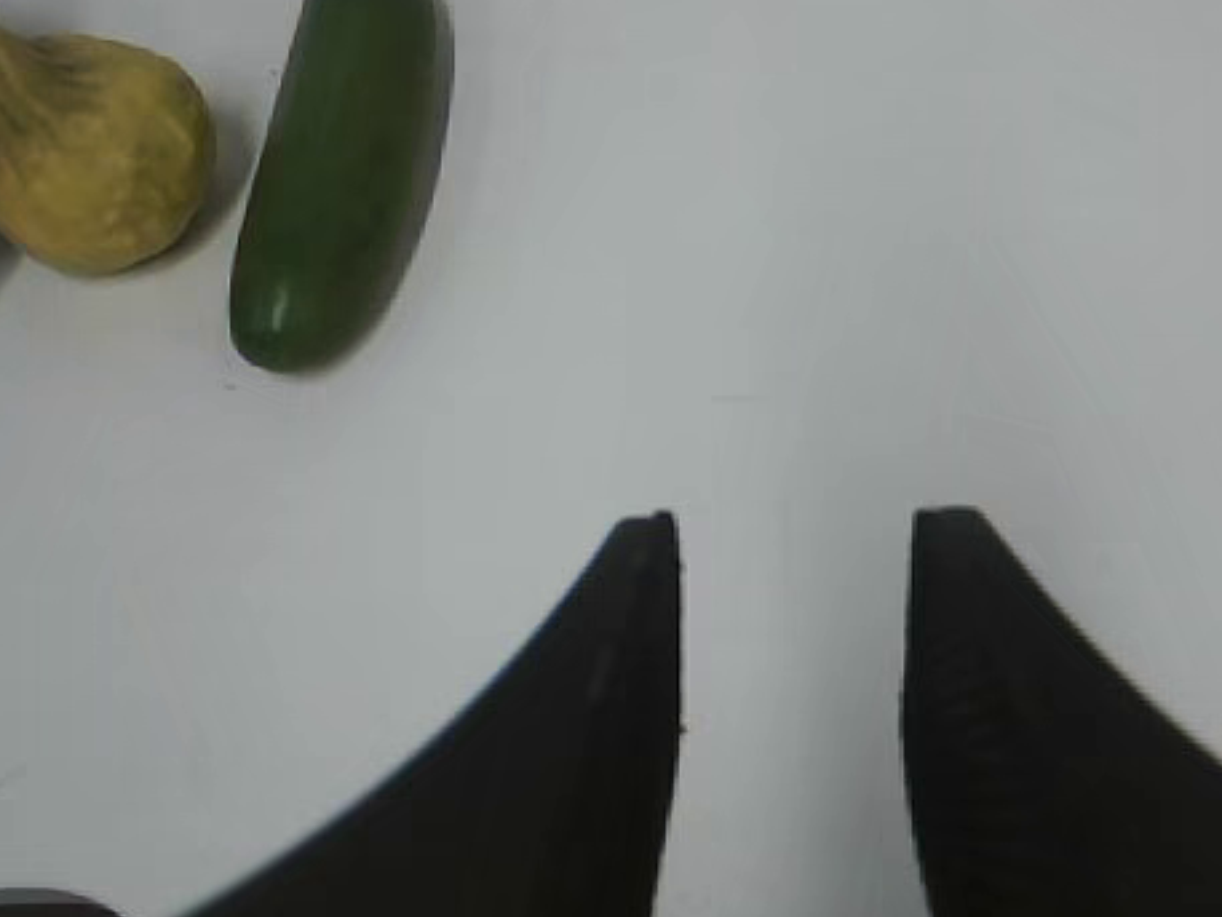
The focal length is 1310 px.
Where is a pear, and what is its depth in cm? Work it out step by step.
Location: (89, 143)
Endpoints: (77, 36), (77, 274)
Span in pixels = 274 - 36 = 238 px
True span ≈ 7.2 cm
Distance = focal length × true span / span in pixels = 1310 × 7.2 / 238 = 39.6 cm
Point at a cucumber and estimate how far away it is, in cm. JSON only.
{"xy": [338, 143], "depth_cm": 40.8}
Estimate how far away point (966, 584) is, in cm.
10.2
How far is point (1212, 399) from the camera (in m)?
0.391
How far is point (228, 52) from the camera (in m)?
0.483
